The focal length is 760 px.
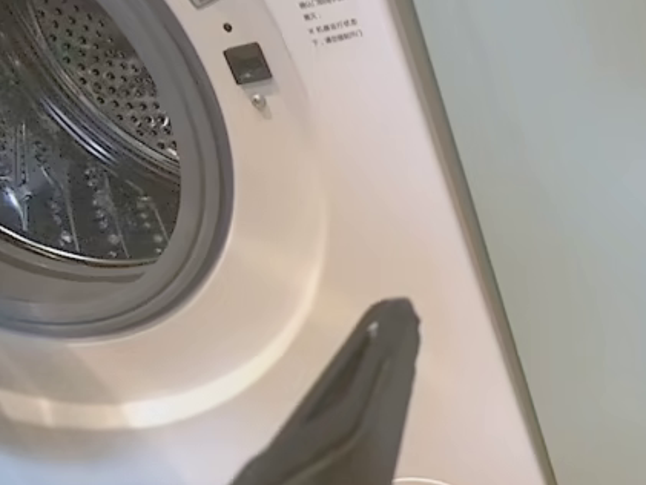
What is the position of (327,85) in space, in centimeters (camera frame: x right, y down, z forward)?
(0.3, -8.7, 43.3)

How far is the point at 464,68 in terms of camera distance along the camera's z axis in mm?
402

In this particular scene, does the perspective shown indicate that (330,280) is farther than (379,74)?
Yes

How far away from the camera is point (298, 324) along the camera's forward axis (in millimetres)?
546

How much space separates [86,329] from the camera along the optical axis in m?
0.62

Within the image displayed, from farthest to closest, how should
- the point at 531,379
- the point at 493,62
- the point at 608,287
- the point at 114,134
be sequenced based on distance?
1. the point at 114,134
2. the point at 531,379
3. the point at 608,287
4. the point at 493,62

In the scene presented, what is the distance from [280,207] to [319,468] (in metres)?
0.43

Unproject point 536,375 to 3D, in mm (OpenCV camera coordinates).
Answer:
(142, 94, 505)

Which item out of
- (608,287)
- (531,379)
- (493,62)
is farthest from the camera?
(531,379)

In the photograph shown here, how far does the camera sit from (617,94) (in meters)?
0.38

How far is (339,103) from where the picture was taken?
43.7cm

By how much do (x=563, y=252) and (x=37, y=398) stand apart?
0.44 m

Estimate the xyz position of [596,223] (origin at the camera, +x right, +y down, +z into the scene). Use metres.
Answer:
(0.159, -0.010, 0.429)

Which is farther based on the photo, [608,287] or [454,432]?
[454,432]

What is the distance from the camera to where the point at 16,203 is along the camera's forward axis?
0.64m

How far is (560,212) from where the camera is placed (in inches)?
16.98

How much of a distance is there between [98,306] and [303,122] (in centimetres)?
23.4

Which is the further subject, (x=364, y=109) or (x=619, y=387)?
(x=619, y=387)

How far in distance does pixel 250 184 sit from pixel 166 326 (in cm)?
14.9

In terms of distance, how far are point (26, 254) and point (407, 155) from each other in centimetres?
33.5

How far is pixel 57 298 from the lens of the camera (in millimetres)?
627

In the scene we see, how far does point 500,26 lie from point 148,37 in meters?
0.20

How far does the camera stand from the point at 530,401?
533 millimetres
